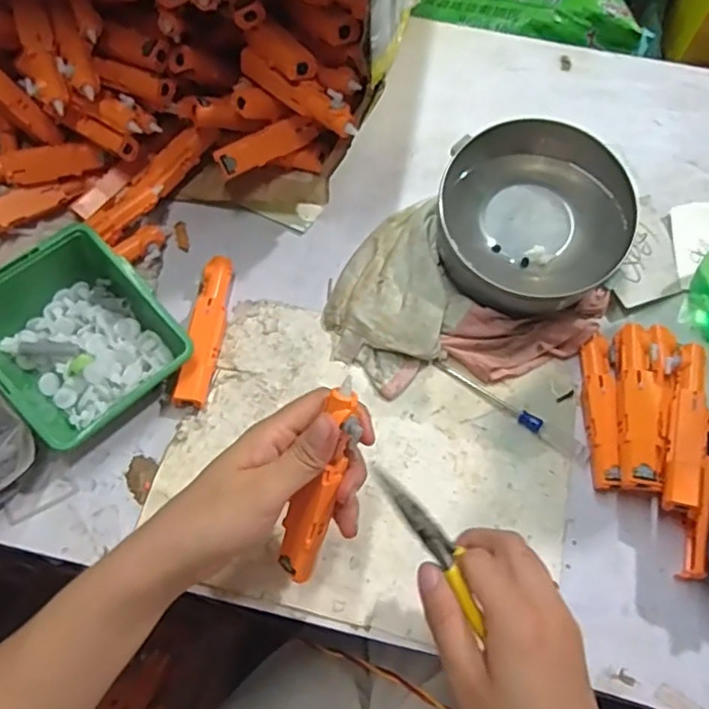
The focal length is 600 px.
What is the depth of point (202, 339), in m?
0.44
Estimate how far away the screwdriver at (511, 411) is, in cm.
44.1
